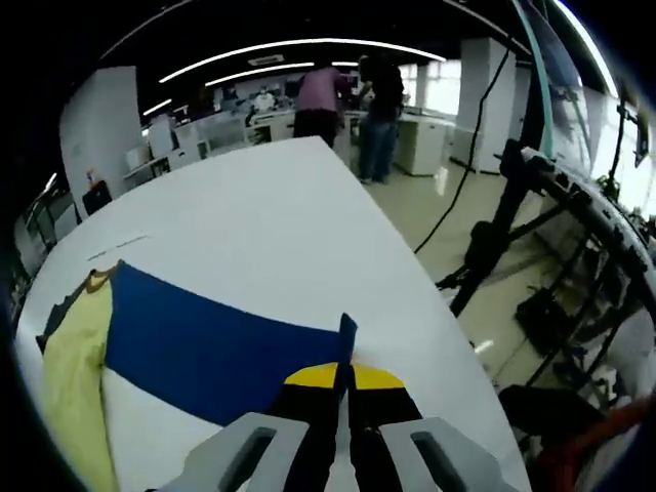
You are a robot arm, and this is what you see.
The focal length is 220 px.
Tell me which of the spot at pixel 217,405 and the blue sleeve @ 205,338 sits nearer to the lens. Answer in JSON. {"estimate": "spot at pixel 217,405"}
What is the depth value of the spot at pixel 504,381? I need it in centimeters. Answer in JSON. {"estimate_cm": 75.1}
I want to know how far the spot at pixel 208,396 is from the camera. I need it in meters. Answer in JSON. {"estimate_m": 0.122}
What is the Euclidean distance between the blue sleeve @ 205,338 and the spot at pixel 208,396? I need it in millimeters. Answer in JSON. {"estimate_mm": 59}
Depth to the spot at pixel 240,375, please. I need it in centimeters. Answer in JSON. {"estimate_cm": 14.2}
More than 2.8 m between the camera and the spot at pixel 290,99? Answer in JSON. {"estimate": true}
